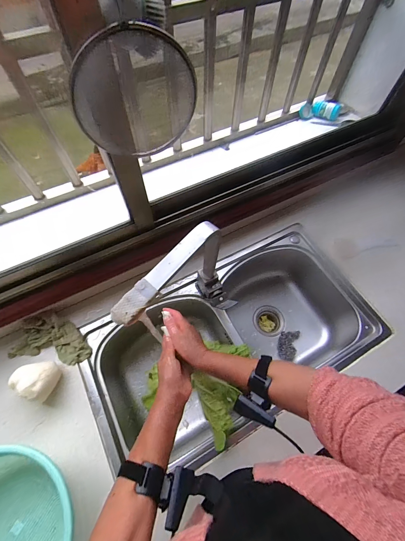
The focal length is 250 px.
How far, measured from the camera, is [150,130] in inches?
26.95

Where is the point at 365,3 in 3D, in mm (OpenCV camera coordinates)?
(448, -731, 685)

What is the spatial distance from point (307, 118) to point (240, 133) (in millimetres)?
265

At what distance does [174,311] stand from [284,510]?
0.394 meters

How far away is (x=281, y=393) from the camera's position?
0.395 m

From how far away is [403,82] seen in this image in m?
0.741

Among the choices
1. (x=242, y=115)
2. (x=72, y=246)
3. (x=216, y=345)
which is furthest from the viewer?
(x=242, y=115)

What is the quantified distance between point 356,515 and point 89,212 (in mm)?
803

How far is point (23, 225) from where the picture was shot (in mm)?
694

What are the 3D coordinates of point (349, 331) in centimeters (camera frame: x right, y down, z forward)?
(44.3, 18.2, 75.3)

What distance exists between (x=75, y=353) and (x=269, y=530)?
0.549 metres

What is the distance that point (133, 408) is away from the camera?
0.721 m

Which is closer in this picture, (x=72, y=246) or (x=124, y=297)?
(x=124, y=297)

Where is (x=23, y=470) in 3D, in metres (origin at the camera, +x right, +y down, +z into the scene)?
(-0.370, 0.412, 0.516)

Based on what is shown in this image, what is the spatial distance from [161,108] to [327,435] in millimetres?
761

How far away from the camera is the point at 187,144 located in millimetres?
792

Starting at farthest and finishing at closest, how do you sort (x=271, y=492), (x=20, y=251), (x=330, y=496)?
(x=20, y=251) > (x=271, y=492) > (x=330, y=496)

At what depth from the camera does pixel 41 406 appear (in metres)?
0.582

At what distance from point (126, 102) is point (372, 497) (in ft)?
2.590

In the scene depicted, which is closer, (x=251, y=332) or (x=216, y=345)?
(x=216, y=345)

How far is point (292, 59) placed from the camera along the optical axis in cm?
73.5

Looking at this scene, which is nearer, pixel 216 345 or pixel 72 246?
pixel 72 246

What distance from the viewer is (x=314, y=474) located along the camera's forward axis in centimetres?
25.6
